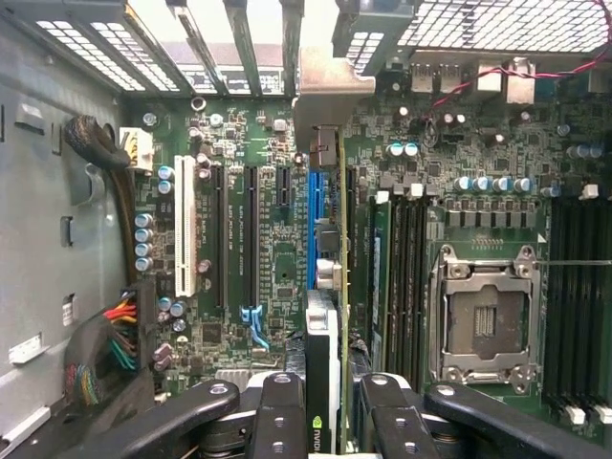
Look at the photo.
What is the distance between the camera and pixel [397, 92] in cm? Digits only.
23.8
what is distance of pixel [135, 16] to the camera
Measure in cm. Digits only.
13.9
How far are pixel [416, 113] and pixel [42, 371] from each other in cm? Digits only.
24.5
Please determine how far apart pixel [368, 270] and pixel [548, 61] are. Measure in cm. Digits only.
16.3
